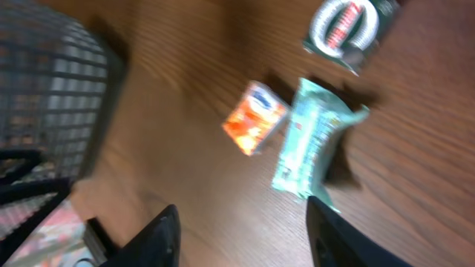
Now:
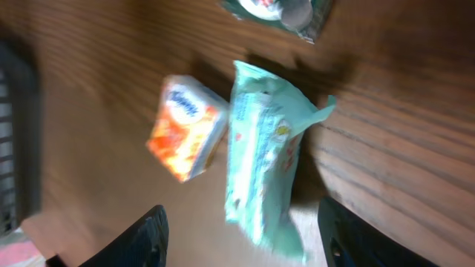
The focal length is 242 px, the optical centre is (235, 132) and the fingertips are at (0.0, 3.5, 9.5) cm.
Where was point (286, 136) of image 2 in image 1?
[336, 127]
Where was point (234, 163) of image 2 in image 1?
[291, 144]
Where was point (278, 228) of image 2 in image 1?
[317, 189]
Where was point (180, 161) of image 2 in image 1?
[248, 140]
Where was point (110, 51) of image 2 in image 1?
[199, 57]
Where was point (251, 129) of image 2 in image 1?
[310, 122]
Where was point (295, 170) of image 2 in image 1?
[331, 157]
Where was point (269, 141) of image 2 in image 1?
[323, 129]
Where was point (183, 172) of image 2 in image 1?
[248, 148]
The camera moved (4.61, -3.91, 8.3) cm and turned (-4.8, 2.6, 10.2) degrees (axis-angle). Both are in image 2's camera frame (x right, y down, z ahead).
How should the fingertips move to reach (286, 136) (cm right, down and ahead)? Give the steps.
In image 1: (336, 127)
Lens distortion: small
Corrected for the turn = (336, 127) rotated by (4.8, -2.6, -10.2) degrees = (320, 90)
Disparity in y = 90 − 136 = -46 px
Pixels from centre = 90 − 132 = -42 px
Depth = (focal length × move down − pixels from centre × move ahead) / disparity = (242 × (-3.91) − (-42) × 8.3) / (-46) = (-946.22 − (-348.6)) / (-46) = -597.62 / (-46) = 13.0 cm
Right of the camera = (x − centre x) × depth / focal length = (286 − 235) × 13.0 / 242 = 2.7 cm
Down from the camera = (y − centre y) × depth / focal length = (136 − 132) × 13.0 / 242 = 0.2 cm
From the fingertips = (right, down, depth) − fingertips = (2.7, 0.2, 13.0) − (0.0, 3.5, 9.5) = (2.7, -3.3, 3.5) cm
Between the fingers? no
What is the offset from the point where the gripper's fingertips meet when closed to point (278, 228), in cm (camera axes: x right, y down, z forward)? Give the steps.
In image 1: (317, 189)
Lens distortion: small
Corrected for the turn = (317, 189) rotated by (4.8, -2.6, -10.2) degrees = (311, 153)
Disparity in y = 153 − 228 = -75 px
Pixels from centre = 153 − 132 = 21 px
Depth = (focal length × move down − pixels from centre × move ahead) / disparity = (242 × (-3.91) − 21 × 8.3) / (-75) = (-946.22 − 174.3) / (-75) = -1120.52 / (-75) = 14.9 cm
Right of the camera = (x − centre x) × depth / focal length = (278 − 235) × 14.9 / 242 = 2.6 cm
Down from the camera = (y − centre y) × depth / focal length = (228 − 132) × 14.9 / 242 = 5.9 cm
From the fingertips = (right, down, depth) − fingertips = (2.6, 5.9, 14.9) − (0.0, 3.5, 9.5) = (2.6, 2.4, 5.4) cm
Between the fingers? no
